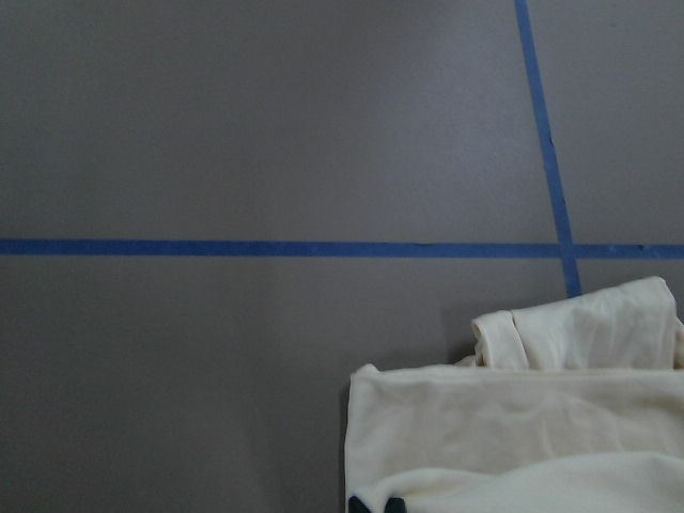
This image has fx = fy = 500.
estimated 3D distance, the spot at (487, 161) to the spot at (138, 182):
23.5 centimeters
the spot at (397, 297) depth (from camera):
31.1 centimeters
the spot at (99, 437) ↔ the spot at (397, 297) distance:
18.8 centimeters
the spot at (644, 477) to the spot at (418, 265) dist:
16.8 centimeters
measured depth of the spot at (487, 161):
34.5 centimeters
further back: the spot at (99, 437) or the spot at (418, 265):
the spot at (418, 265)
